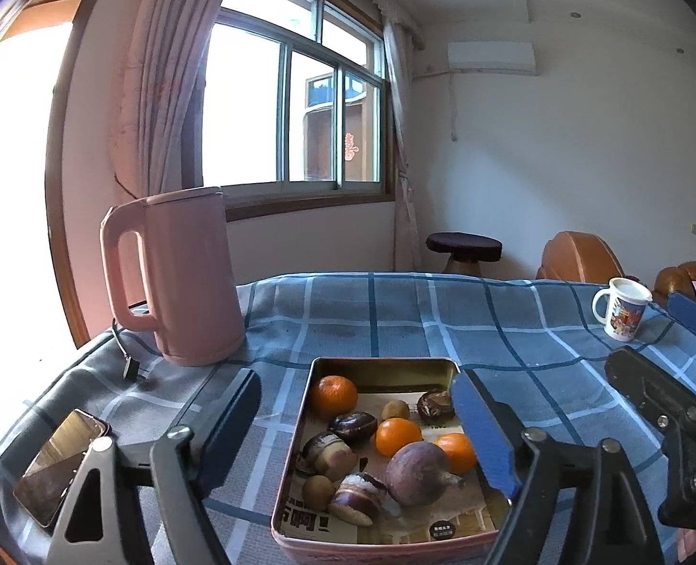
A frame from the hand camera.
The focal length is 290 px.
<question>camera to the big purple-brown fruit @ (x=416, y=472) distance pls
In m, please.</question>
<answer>0.160 meters.</answer>
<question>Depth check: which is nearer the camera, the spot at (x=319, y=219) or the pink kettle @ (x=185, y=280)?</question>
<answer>The pink kettle @ (x=185, y=280).</answer>
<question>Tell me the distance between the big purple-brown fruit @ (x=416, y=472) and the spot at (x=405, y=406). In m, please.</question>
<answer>0.098 meters.</answer>
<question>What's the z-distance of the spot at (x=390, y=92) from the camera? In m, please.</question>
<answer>2.110 meters.</answer>
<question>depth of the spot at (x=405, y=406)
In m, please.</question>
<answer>0.257 meters.</answer>
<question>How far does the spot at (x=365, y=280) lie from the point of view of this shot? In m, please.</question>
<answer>0.503 meters.</answer>
